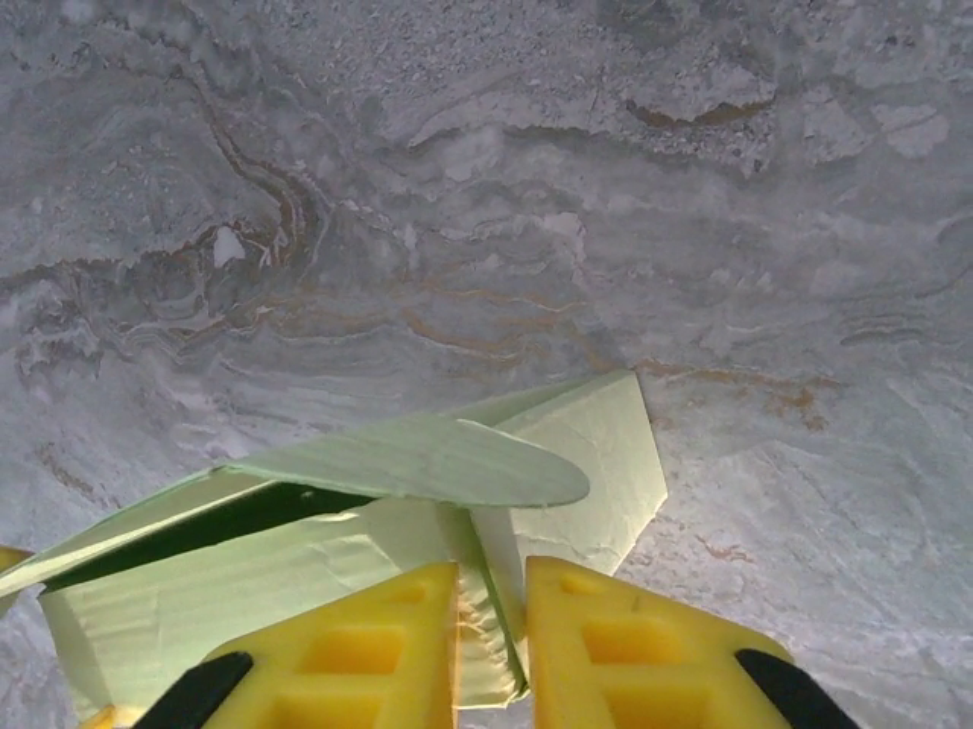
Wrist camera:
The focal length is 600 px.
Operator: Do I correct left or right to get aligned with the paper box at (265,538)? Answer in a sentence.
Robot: I'm going with left.
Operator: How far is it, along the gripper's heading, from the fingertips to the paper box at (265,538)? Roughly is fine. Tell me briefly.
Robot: 16 mm in the pointing direction.
